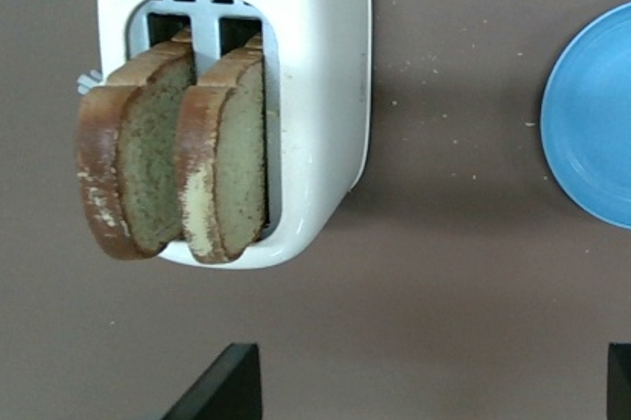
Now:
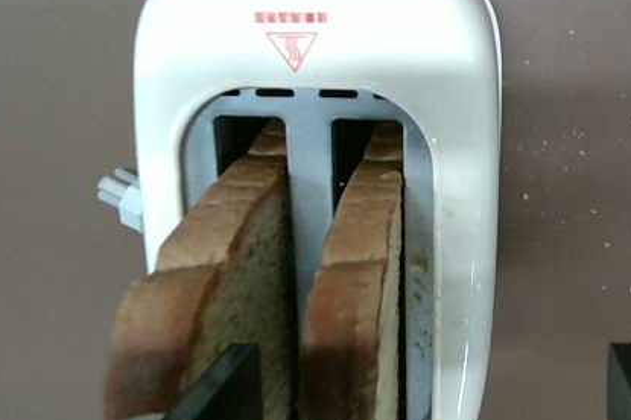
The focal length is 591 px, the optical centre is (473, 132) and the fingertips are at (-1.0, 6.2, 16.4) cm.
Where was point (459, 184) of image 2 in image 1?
[295, 59]
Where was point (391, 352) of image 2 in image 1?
[244, 151]
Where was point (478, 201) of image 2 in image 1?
[309, 71]
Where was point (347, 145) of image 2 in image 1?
[232, 36]
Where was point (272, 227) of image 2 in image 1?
[182, 82]
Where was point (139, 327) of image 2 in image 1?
[93, 106]
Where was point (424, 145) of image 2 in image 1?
[273, 33]
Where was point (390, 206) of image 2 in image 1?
[246, 64]
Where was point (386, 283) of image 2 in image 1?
[234, 100]
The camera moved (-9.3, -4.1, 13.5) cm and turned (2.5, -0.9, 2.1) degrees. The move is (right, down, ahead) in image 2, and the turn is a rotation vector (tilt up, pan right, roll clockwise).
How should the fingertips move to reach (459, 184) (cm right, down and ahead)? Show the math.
Match in image 1: (295, 59)
Lens distortion: small
Without the rotation = (295, 59) rotated by (-2.5, 0.9, -2.1) degrees = (304, 92)
Shift in x = 304 - 459 = -155 px
Pixels from centre = 304 - 473 = -169 px
Depth = (focal length × move right - pixels from centre × move ahead) / shift = (591 × (-9.3) - (-169) × 13.5) / (-155) = (-5496.3 - (-2281.5)) / (-155) = -3214.8 / (-155) = 20.7 cm
Right of the camera = (x - centre x) × depth / focal length = (459 - 473) × 20.7 / 591 = -0.5 cm
Down from the camera = (y - centre y) × depth / focal length = (184 - 132) × 20.7 / 591 = 1.8 cm
Offset = (right, down, depth) - fingertips = (-0.5, 1.8, 20.7) - (-1.0, 6.2, 16.4) = (0.5, -4.4, 4.3) cm
Between the fingers? no
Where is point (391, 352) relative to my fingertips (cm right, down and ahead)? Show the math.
Match in image 1: (244, 151)
Lens distortion: small
Without the rotation = (244, 151) rotated by (-2.5, 0.9, -2.1) degrees = (255, 185)
Shift in y = 185 - 352 = -167 px
Pixels from centre = 185 - 132 = 53 px
Depth = (focal length × move down - pixels from centre × move ahead) / shift = (591 × (-4.1) - 53 × 13.5) / (-167) = (-2423.1 - 715.5) / (-167) = -3138.6 / (-167) = 18.8 cm
Right of the camera = (x - centre x) × depth / focal length = (391 - 473) × 18.8 / 591 = -2.6 cm
Down from the camera = (y - centre y) × depth / focal length = (352 - 132) × 18.8 / 591 = 7.0 cm
Offset = (right, down, depth) - fingertips = (-2.6, 7.0, 18.8) - (-1.0, 6.2, 16.4) = (-1.6, 0.8, 2.4) cm
Between the fingers? no
